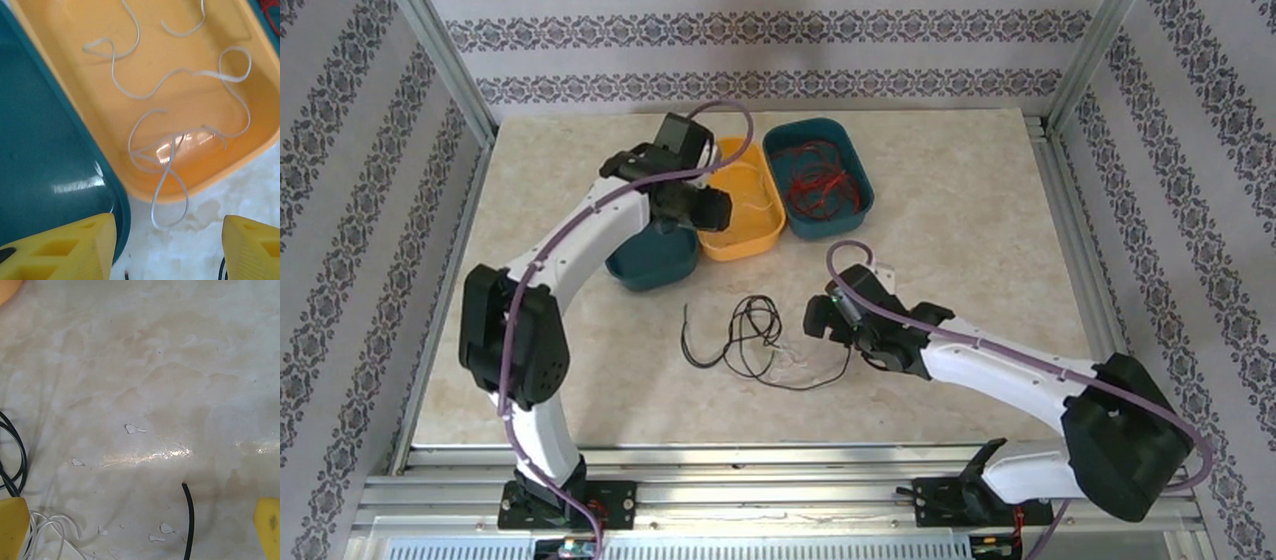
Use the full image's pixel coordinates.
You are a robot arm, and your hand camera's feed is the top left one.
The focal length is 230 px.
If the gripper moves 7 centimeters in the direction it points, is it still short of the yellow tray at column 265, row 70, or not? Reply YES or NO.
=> YES
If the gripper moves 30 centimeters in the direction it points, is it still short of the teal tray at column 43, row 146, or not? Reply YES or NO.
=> NO
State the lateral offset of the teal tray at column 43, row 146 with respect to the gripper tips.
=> Left by 4.8 inches
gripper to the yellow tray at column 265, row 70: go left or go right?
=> Right
